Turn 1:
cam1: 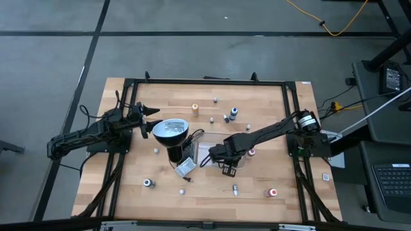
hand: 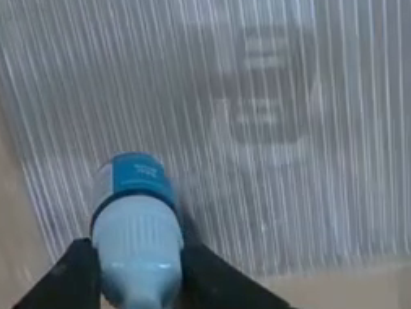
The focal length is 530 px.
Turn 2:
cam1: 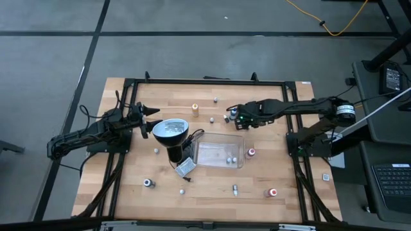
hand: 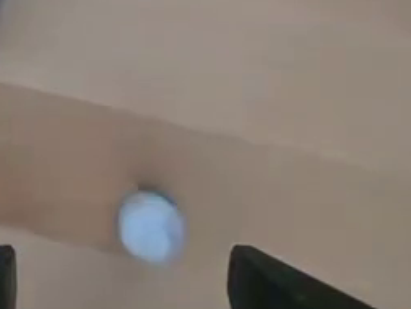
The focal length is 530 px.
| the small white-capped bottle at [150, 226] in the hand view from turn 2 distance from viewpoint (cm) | 15.8 |
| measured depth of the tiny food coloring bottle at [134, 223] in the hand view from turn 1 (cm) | 9.6 |
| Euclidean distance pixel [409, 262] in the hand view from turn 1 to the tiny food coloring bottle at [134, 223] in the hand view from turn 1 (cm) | 10.3 |
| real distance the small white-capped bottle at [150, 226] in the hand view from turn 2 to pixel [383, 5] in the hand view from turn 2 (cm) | 9.5 |
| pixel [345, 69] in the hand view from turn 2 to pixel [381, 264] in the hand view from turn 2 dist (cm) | 6.1 |
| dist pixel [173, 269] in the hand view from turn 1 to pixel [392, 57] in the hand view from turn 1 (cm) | 8.7 |
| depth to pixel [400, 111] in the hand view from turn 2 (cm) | 17.6 |
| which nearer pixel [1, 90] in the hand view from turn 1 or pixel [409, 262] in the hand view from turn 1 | pixel [1, 90] in the hand view from turn 1 |
